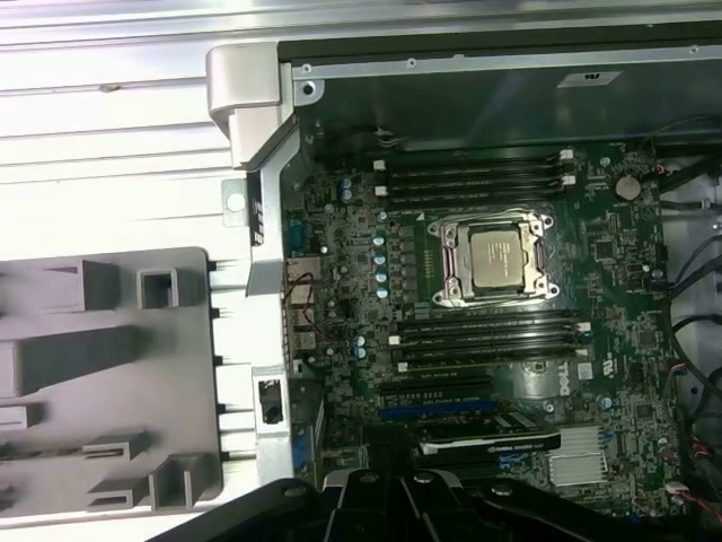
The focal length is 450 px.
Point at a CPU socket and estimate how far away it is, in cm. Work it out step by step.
Pixel: (494, 254)
Edges: (444, 263), (545, 254)
Size in the image = sqrt((545 - 444)^2 + (263 - 254)^2) = 101 px
Real size: about 8.2 cm
Distance from the camera = focal length * real size / size in the image = 450 * 8.2 / 101 = 36.5 cm
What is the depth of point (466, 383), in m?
0.355
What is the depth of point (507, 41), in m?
0.212
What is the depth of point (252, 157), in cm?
21.2
